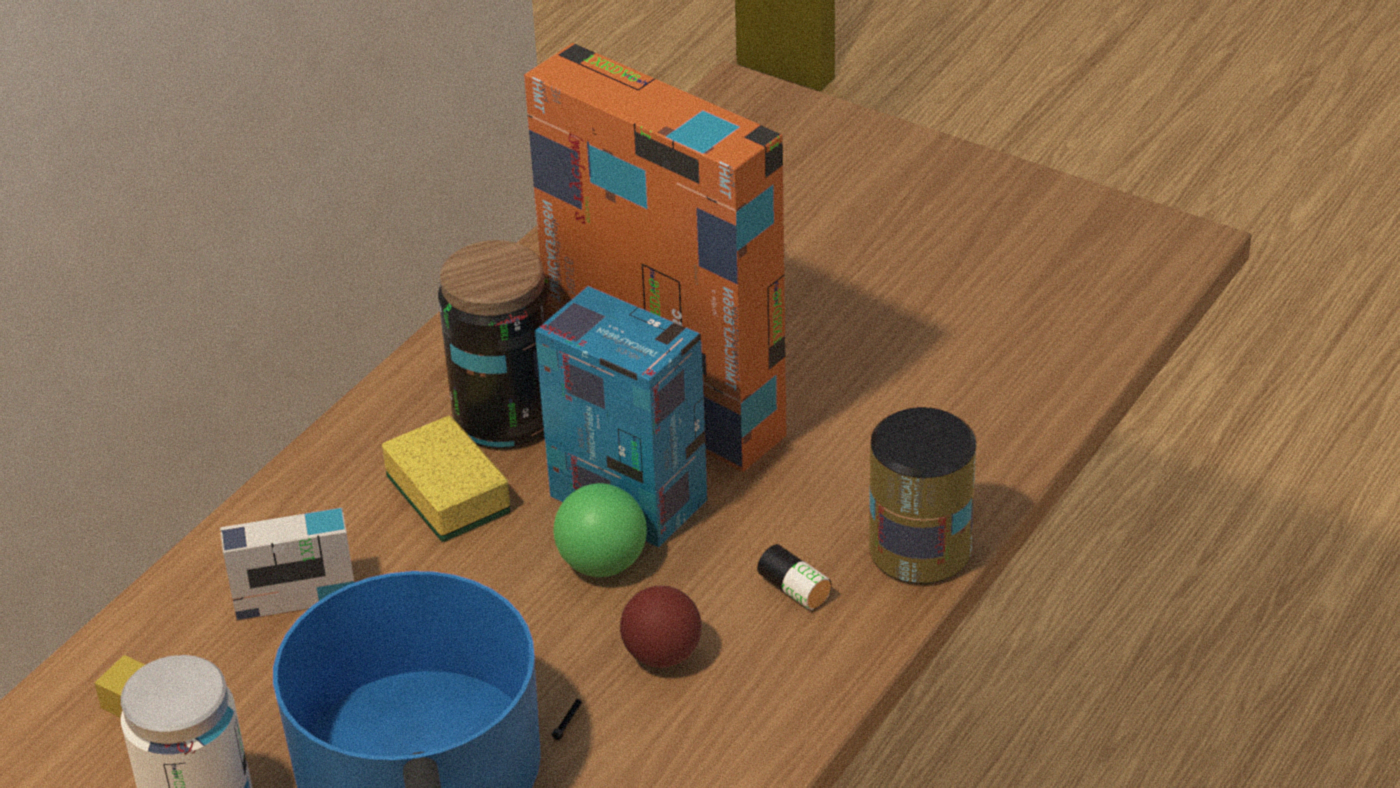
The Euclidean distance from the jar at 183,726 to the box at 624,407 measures 0.40 metres.
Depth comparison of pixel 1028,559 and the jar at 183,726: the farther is pixel 1028,559.
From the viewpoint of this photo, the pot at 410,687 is 1.84 metres away.
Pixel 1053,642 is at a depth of 3.16 metres.
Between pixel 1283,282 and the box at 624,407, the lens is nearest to the box at 624,407.
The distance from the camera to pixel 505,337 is 1.96 metres.
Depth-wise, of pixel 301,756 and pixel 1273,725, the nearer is pixel 301,756.
